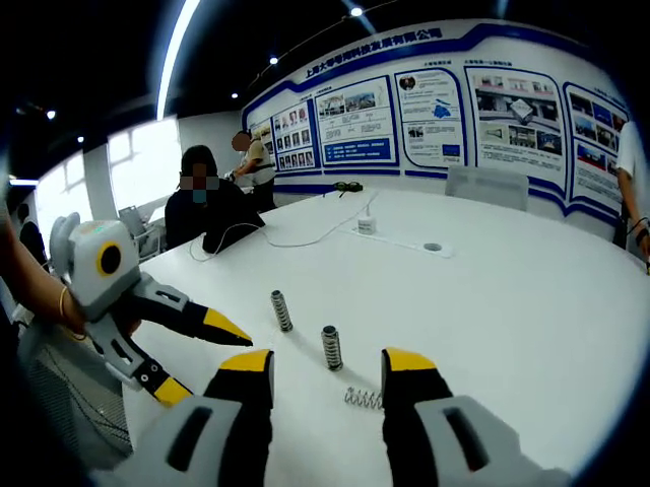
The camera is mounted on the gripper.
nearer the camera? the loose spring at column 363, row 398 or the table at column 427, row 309 loose spring
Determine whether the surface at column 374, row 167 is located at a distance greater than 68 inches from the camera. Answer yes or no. yes
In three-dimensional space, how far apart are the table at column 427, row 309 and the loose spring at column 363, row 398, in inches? 5.9
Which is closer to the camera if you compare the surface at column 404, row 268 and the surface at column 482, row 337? surface at column 482, row 337
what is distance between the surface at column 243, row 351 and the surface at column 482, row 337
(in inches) 11.5
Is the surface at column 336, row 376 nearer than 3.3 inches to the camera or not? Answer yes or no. no
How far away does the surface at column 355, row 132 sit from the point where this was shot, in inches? 90.7
